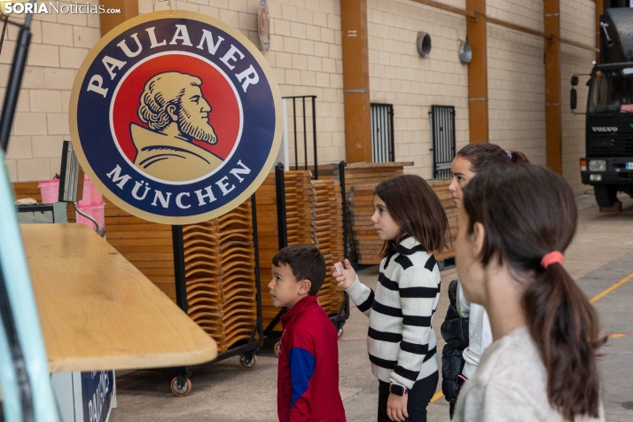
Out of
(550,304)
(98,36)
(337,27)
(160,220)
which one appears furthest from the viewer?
(337,27)

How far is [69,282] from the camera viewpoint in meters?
1.53

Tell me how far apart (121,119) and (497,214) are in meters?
1.69

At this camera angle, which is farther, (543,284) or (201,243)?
(201,243)

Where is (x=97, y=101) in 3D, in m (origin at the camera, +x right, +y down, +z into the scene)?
(-0.77, -0.39, 2.77)

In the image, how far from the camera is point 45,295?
1385mm

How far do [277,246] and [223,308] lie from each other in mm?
814

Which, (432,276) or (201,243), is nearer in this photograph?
(432,276)

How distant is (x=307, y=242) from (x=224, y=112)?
12.5ft

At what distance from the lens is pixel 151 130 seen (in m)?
2.72

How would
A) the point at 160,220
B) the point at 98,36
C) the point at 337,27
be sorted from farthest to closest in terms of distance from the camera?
the point at 337,27, the point at 98,36, the point at 160,220

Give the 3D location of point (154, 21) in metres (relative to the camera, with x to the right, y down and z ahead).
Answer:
(-0.57, -0.66, 2.73)

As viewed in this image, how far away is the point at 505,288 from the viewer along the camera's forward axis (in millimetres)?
1432

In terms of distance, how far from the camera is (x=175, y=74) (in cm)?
275

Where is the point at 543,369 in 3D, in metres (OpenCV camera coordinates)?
(0.40, 0.28, 1.37)

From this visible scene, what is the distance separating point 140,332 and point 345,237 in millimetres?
6229

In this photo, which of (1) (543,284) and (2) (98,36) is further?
(2) (98,36)

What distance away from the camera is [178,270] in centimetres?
527

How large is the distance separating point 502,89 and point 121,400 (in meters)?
14.2

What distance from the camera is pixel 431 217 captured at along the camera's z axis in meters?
3.07

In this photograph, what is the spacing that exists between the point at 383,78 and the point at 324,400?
10474 millimetres

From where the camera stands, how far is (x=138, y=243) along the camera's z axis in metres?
5.45

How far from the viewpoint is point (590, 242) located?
1273cm
